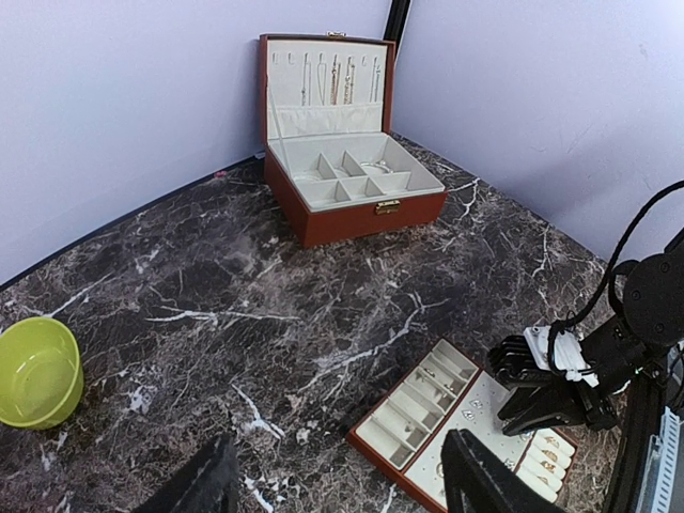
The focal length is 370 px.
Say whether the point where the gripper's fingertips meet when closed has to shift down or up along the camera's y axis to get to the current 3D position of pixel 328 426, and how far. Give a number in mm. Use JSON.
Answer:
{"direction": "down", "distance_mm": 103}

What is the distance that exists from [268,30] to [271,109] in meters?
0.133

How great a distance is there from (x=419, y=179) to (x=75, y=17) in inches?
20.99

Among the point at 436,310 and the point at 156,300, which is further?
the point at 436,310

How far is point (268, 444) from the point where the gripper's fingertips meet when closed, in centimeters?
24.1

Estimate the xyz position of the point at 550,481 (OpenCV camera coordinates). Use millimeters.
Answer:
(216, 222, 272)

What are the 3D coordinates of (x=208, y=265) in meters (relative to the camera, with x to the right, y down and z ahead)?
(-0.151, 0.009, 0.429)

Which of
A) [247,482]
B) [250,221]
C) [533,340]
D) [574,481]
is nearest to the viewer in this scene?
[533,340]

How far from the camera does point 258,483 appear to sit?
10.57 inches

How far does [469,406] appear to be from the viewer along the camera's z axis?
1.075 feet

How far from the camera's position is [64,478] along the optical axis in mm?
224

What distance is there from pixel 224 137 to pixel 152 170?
0.445 feet

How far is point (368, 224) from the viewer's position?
50.0cm

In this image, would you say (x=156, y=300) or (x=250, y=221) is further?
(x=250, y=221)

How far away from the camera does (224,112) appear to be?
53.0 cm

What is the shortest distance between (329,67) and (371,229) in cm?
27.1

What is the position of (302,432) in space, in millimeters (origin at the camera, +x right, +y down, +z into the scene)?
(-28, 160, 310)

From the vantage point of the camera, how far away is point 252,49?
494mm

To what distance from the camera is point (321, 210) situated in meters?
0.446

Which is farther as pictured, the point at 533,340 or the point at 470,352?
the point at 470,352

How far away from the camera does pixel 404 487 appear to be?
0.277m

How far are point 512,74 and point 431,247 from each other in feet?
1.416

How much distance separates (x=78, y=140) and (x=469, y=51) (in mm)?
730

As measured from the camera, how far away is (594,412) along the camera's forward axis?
0.215 meters

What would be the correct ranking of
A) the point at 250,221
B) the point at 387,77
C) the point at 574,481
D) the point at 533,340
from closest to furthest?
the point at 533,340
the point at 574,481
the point at 250,221
the point at 387,77

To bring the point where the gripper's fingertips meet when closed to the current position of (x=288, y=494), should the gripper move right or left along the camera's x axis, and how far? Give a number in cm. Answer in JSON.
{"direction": "left", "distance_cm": 4.1}

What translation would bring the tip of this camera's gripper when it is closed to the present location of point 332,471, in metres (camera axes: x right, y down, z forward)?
(-0.003, 0.135, 0.195)
